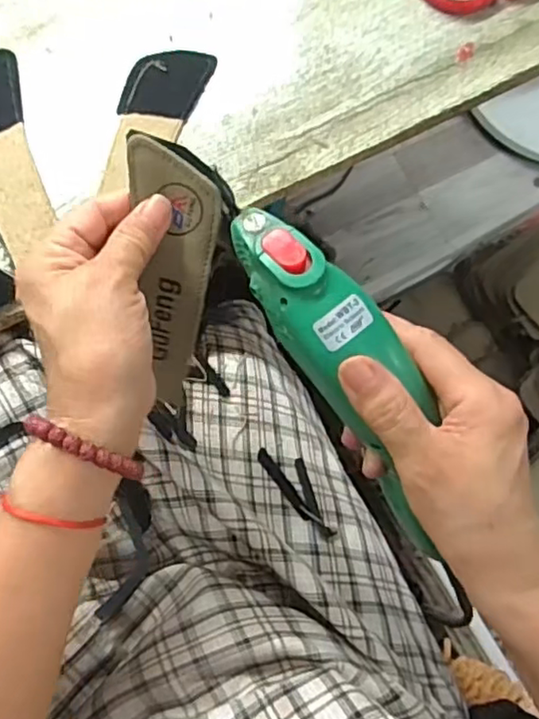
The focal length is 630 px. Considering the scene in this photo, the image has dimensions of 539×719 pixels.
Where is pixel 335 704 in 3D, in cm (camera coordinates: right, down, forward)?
(2.7, 14.3, 26.5)

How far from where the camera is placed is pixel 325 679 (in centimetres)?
27.9

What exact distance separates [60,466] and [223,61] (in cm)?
31.7

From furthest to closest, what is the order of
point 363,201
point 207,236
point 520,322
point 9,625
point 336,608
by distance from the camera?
point 363,201 → point 520,322 → point 336,608 → point 207,236 → point 9,625

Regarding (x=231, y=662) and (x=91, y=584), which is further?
(x=91, y=584)

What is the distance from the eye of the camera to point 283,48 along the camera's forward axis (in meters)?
0.450

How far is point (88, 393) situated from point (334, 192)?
0.839 m

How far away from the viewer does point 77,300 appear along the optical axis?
262 millimetres

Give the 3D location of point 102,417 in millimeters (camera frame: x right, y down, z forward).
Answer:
(-71, 25, 263)

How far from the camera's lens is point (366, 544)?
0.444m

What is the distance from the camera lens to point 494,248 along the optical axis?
2.859 ft

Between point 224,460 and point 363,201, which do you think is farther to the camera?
point 363,201

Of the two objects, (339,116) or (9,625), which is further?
(339,116)

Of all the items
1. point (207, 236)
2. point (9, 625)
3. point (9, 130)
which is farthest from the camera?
point (9, 130)

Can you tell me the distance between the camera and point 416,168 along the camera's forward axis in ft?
3.620

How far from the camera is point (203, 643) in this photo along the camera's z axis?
13.36 inches

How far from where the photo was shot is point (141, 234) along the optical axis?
296 millimetres

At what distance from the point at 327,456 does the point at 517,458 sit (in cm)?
20.3

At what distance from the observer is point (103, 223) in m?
0.297

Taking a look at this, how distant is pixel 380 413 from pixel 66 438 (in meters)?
0.133

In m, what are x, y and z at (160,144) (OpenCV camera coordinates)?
(-0.050, -0.098, 0.287)

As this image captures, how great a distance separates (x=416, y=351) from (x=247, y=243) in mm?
93

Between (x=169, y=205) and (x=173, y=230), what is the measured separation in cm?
1.2
